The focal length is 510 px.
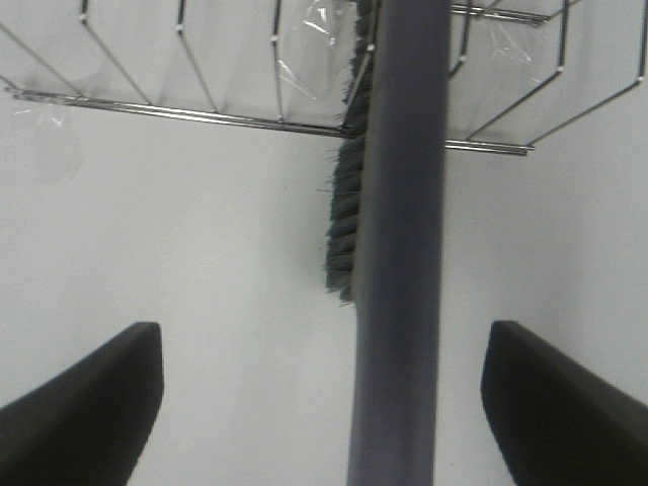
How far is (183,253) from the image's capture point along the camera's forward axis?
11.77 inches

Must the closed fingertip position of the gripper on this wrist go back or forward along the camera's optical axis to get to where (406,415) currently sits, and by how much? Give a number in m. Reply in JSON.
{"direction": "forward", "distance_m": 0.064}

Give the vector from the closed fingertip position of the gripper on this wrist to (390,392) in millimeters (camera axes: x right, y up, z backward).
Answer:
(24, -30, -65)

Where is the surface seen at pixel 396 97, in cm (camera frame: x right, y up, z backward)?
(3.0, 5.2, -20.9)

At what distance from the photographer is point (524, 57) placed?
31.7cm

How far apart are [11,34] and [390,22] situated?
22.3cm

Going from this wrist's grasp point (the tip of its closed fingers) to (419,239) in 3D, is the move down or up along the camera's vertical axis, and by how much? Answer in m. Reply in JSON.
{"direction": "up", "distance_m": 0.026}

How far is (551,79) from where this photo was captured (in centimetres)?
31.6

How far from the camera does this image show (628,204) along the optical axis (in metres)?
0.318

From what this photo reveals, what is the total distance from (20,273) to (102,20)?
154mm

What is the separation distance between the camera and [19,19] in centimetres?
29.6

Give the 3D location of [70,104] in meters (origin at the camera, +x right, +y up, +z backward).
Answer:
(-0.147, 0.070, -0.297)

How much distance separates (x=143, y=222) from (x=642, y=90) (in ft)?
1.043

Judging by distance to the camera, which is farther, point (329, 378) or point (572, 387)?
point (329, 378)

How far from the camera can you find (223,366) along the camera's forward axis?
0.980 feet

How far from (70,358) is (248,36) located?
0.704 ft

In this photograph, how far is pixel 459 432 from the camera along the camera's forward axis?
1.008 ft

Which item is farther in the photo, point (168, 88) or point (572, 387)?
point (168, 88)

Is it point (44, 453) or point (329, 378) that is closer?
point (44, 453)

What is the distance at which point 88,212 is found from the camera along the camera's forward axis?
0.296 metres

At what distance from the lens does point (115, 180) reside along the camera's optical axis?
0.298 meters

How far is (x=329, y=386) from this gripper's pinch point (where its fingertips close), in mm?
194

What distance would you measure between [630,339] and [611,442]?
0.286 m

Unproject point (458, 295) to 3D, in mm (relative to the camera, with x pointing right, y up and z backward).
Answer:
(82, -43, -310)

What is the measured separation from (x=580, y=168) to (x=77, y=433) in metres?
0.316
